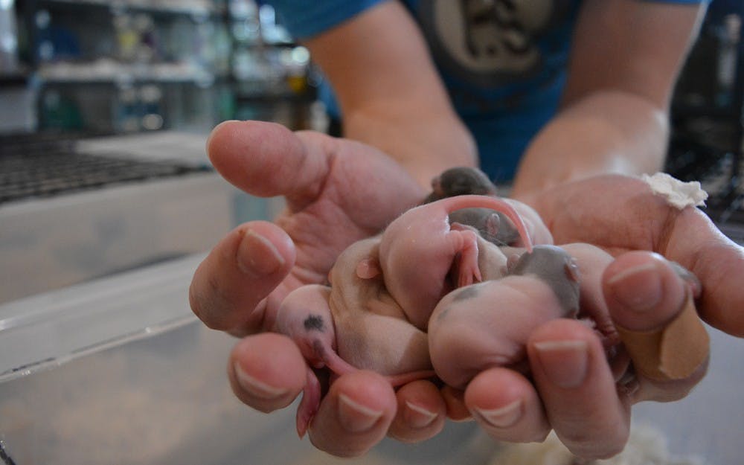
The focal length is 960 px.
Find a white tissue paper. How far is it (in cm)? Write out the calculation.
Location: (677, 190)
Edge pixels: (641, 177), (704, 201)
Span in pixels = √((704 - 641)² + (201 - 177)²) = 67 px
Physical span ≈ 2.6 cm
Depth = focal length · physical span / span in pixels = 960 · 2.6 / 67 = 37.3 cm
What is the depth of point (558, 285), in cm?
31.3
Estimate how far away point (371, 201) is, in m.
0.41
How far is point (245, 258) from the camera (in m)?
0.31
